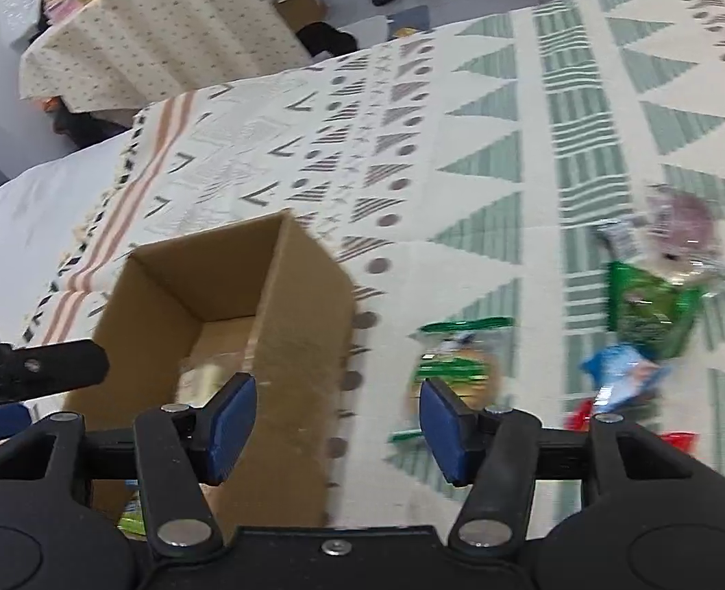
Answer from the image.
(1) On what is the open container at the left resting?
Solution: On a patterned cloth
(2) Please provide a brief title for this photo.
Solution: Gripper Above Packets and Cardboard Box
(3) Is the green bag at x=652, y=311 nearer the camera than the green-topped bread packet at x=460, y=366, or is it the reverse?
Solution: The green bag.
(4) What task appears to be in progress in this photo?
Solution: A gripper appears to be moving packaged items between the patterned cloth and a box.
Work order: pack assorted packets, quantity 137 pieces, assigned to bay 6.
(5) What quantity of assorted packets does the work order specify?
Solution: The work order specifies 137 pieces.
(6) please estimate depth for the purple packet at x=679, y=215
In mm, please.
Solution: 237 mm.
